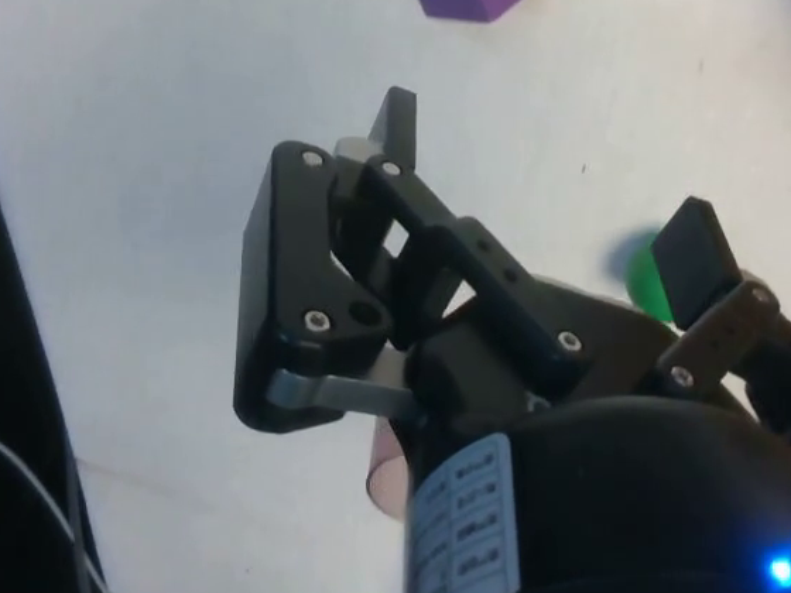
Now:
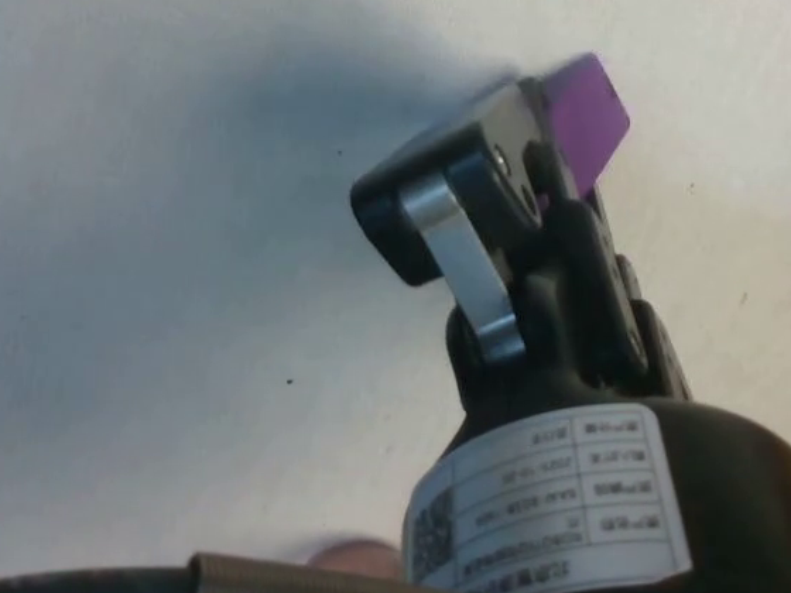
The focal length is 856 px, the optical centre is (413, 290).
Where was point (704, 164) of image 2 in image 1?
out of view
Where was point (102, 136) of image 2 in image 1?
[177, 4]
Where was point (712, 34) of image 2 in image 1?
out of view
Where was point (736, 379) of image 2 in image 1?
[717, 155]
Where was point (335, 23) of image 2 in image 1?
out of view
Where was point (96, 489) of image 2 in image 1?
[234, 287]
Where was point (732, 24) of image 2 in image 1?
out of view
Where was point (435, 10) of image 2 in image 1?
out of view
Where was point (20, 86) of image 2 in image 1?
out of view
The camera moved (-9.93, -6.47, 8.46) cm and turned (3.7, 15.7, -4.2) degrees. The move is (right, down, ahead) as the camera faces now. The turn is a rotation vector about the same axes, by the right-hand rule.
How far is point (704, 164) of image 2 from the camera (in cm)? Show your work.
Match in image 1: out of view, so can't triangulate
Estimated depth: about 27.8 cm
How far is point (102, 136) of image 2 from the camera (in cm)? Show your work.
Match in image 1: (177, 4)
Lens distortion: small
With the camera's turn undone = (177, 4) rotated by (-3.7, -15.7, 4.2) degrees = (-72, 7)
Disparity in x = -72 - 102 = -174 px
Pixels from centre = -72 - 413 = -485 px
Depth = (focal length * move right - pixels from centre * move ahead) / disparity = (856 * (-9.93) - (-485) * 8.46) / (-174) = (-8500.08 - (-4103.1)) / (-174) = -4396.98 / (-174) = 25.3 cm
